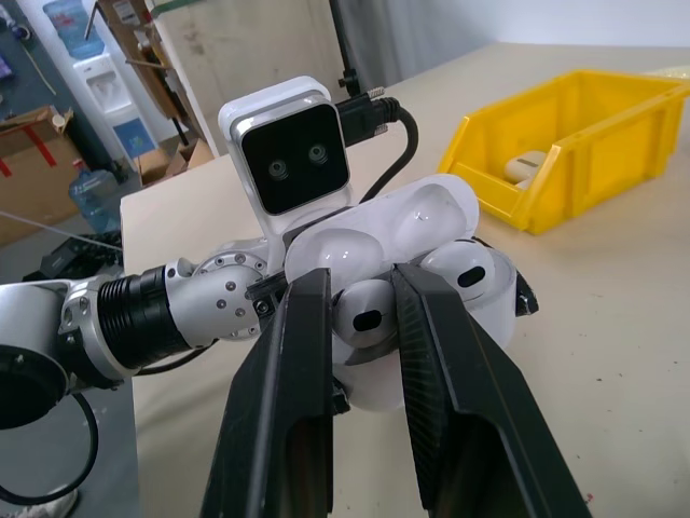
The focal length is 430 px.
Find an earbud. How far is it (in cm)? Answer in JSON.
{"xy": [464, 261], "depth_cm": 10.7}
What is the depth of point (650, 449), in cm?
19.7
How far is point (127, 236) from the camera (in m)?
0.60
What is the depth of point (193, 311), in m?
0.24
